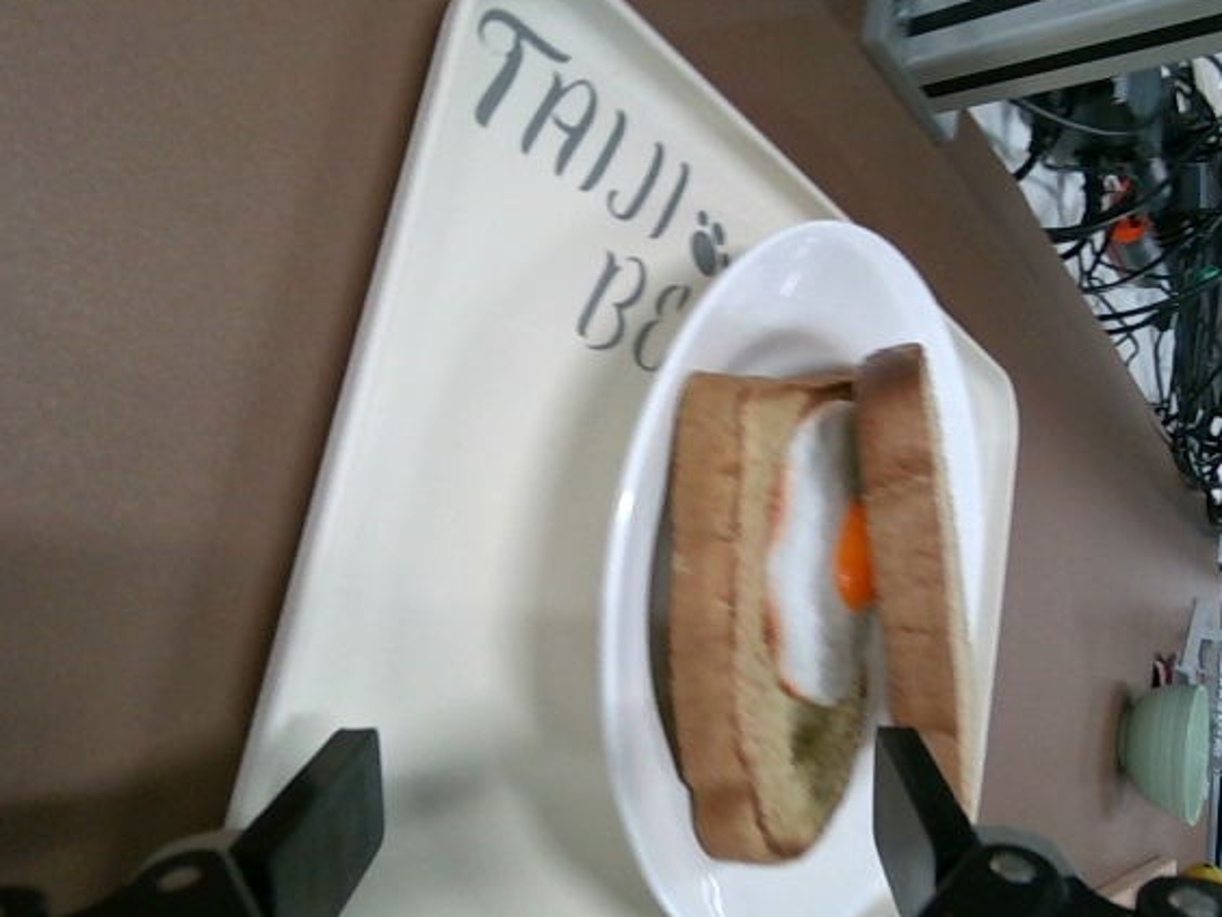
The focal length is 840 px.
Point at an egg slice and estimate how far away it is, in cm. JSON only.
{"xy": [817, 608], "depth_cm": 23.4}
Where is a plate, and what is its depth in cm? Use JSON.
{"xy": [822, 293], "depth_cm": 27.0}
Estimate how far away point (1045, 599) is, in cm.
54.9
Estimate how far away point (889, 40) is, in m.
0.333
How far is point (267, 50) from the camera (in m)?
0.157
